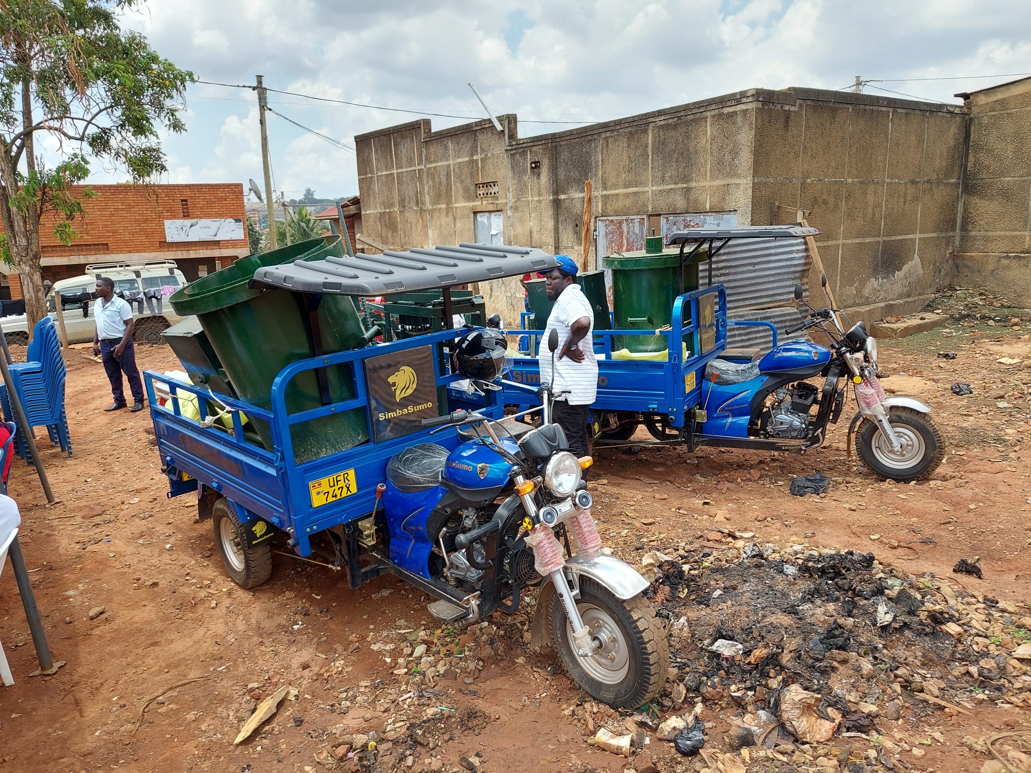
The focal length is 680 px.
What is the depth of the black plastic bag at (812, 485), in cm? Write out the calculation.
Edge pixels: (790, 486), (828, 483)
Physical size ≈ 32.9 cm
Size in the image = √((828 - 790)² + (486 - 483)²) = 38 px
Distance from the camera = focal length × physical size / size in the image = 680 × 32.9 / 38 = 588.7 cm
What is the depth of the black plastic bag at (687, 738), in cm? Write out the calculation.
Edge pixels: (703, 725), (677, 751)
Physical size ≈ 16.0 cm
Size in the image = √((703 - 677)² + (751 - 725)²) = 37 px
Distance from the camera = focal length × physical size / size in the image = 680 × 16.0 / 37 = 294.1 cm
